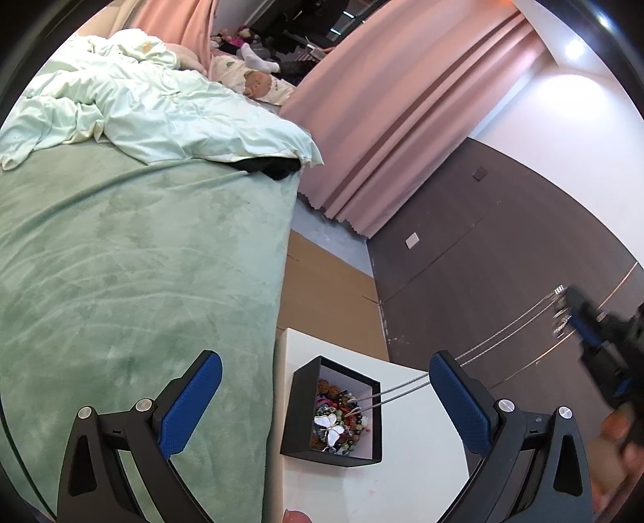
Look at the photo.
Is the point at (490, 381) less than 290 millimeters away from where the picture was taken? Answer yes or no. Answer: No
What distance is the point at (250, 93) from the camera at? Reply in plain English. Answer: 1201 millimeters, roughly.
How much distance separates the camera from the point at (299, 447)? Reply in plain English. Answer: Close to 201 millimeters.
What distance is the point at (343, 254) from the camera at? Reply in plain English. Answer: Estimated at 1585 millimeters.
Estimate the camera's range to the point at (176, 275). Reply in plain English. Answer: Estimated at 283 millimeters.
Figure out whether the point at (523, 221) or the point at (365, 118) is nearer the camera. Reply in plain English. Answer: It looks like the point at (523, 221) is nearer.
